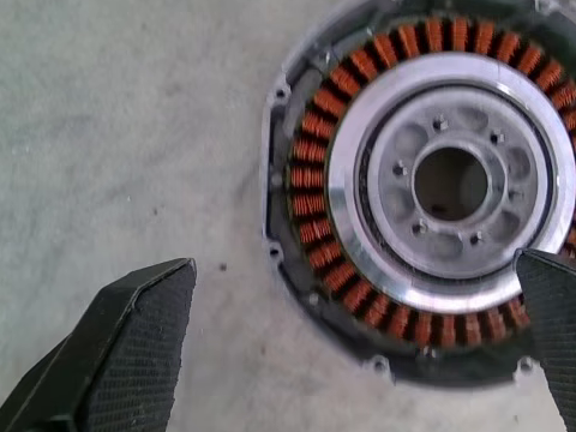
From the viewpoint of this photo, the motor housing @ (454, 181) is 0.13 metres away.
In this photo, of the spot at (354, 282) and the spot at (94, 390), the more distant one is the spot at (354, 282).
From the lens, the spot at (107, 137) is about 0.14 metres away.
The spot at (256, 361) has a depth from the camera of 0.14 metres.
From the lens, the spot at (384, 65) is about 0.13 metres away.
